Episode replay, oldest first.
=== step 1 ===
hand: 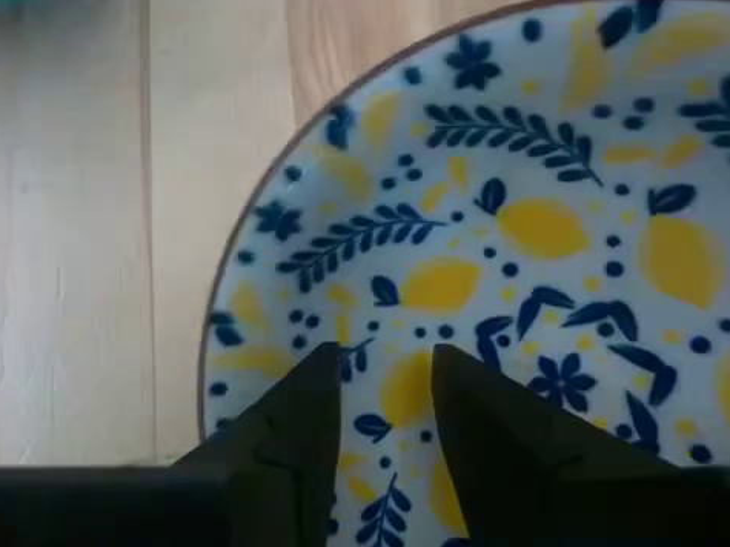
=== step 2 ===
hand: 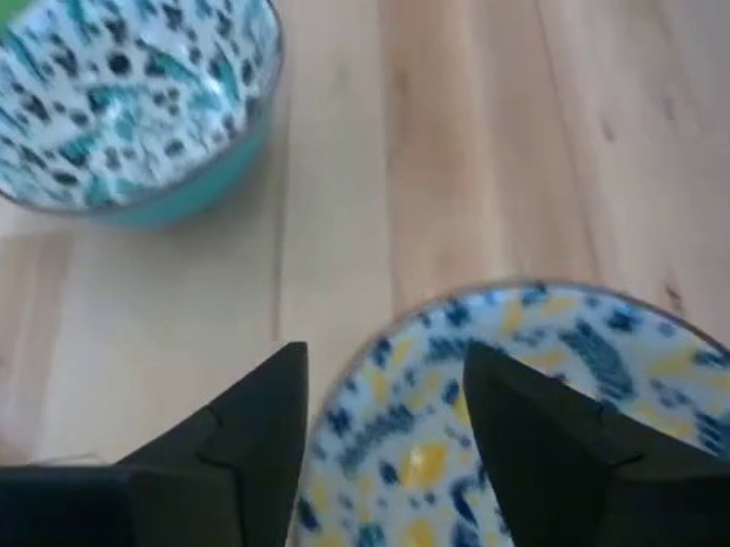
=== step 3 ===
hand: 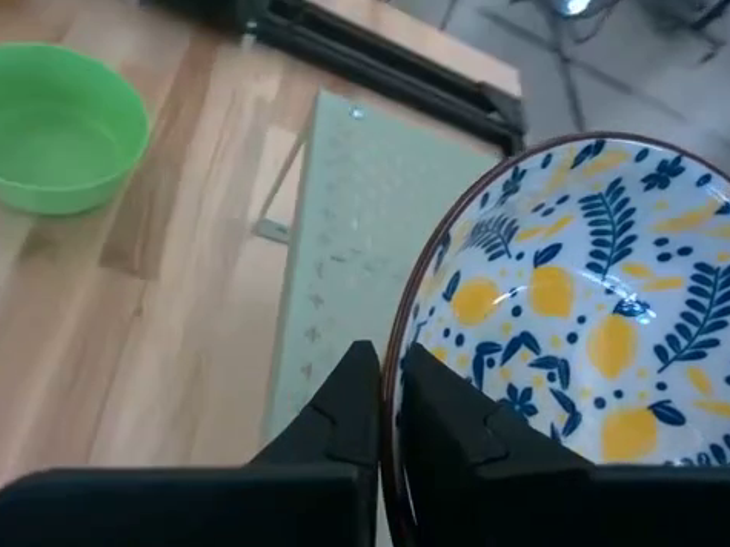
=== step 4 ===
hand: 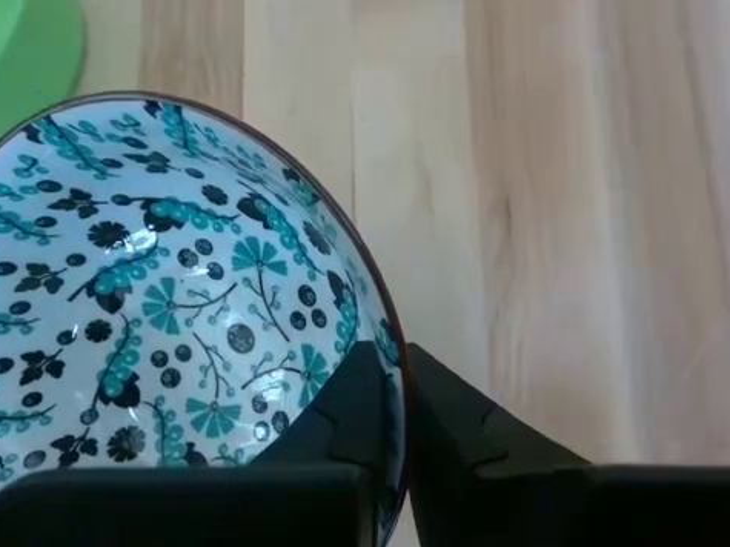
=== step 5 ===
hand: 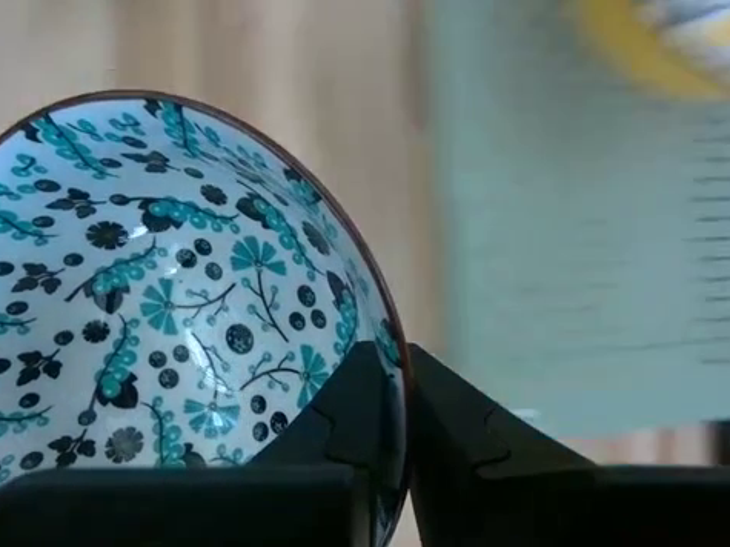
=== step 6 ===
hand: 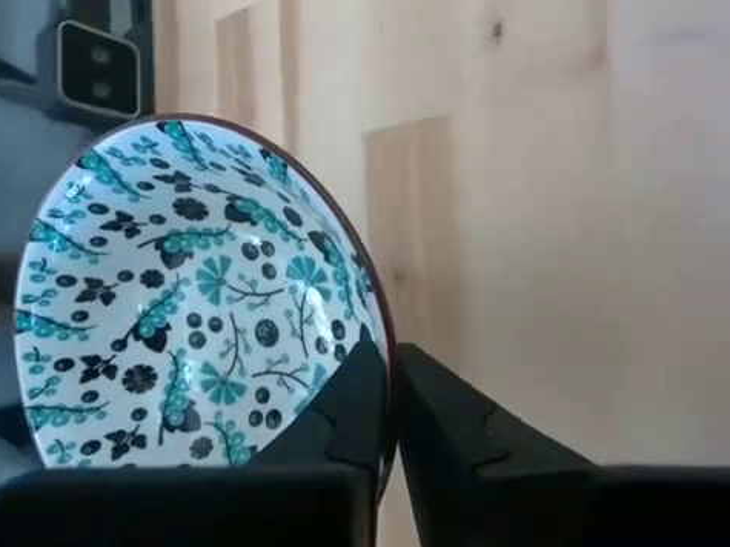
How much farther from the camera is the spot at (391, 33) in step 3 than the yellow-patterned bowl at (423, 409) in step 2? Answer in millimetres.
433
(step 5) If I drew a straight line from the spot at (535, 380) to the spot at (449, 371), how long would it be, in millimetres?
262
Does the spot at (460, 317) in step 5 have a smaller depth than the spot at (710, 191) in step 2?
no
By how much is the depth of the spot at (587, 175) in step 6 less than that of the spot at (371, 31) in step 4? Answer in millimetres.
37
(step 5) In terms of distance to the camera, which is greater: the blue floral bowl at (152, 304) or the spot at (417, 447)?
blue floral bowl at (152, 304)
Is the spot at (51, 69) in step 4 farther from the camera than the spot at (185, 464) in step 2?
yes
